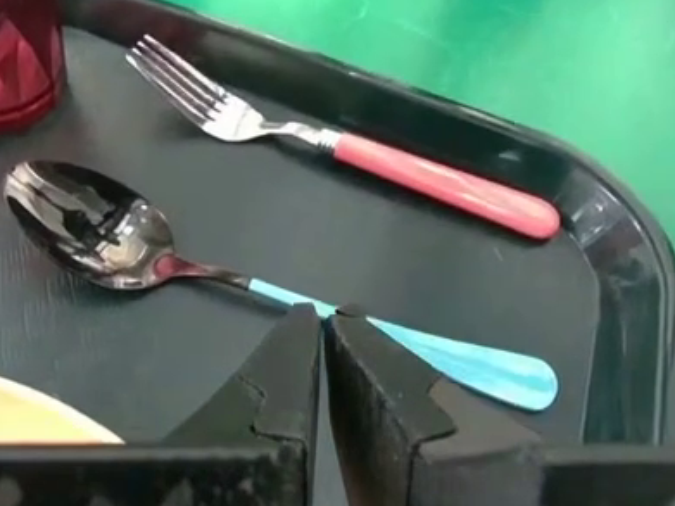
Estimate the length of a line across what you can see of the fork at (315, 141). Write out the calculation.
Real size ≈ 20.6 cm
Edges: (130, 64), (544, 238)
Size in pixels = √((544 - 130)² + (238 - 64)²) = 449 px
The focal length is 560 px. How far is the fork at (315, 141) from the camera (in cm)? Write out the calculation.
Depth = focal length × real size / size in pixels = 560 × 20.6 / 449 = 25.7 cm
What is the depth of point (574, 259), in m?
0.235
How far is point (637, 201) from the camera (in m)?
0.229
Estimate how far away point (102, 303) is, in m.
0.209
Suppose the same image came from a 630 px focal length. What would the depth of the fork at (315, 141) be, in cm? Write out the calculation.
Depth = focal length × real size / size in pixels = 630 × 20.6 / 449 = 28.9 cm
